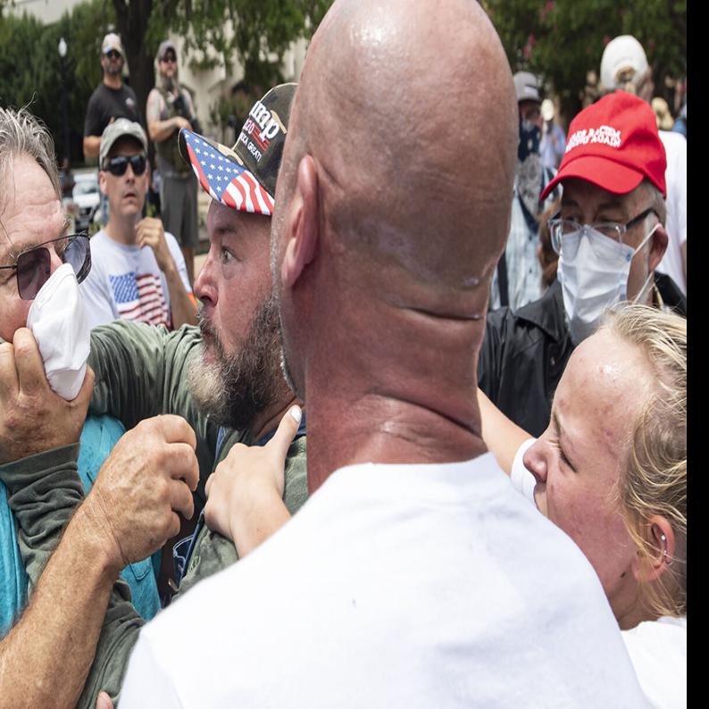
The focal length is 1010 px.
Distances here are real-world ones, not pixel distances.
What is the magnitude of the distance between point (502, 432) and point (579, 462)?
0.60 m

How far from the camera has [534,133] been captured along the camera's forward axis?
7.52 meters

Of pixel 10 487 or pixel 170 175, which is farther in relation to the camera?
pixel 170 175

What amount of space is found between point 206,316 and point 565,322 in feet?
5.41

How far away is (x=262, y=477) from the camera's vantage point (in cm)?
193

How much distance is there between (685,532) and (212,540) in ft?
3.08

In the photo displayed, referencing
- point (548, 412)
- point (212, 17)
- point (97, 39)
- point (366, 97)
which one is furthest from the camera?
point (97, 39)

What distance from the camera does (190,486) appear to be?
2068mm

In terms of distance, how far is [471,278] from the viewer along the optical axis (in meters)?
1.19

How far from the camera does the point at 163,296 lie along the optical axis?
5555mm

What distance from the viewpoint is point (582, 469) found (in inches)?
84.4

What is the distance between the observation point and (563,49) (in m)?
24.5

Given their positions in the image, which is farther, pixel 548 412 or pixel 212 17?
pixel 212 17

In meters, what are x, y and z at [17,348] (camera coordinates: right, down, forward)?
(-0.71, -0.01, 2.11)

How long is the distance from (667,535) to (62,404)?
4.17 feet

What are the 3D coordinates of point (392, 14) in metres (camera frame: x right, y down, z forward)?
(0.04, -0.38, 1.13)

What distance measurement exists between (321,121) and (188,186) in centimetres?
867

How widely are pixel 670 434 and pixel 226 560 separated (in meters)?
0.91

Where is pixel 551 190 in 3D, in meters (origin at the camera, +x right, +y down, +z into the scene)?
(0.77, -0.64, 3.92)

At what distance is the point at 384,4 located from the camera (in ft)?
3.75

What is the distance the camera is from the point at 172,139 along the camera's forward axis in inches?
382

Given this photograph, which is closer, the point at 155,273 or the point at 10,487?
the point at 10,487

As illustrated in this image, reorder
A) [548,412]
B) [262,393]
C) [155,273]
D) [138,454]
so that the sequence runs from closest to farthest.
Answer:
[138,454]
[262,393]
[548,412]
[155,273]
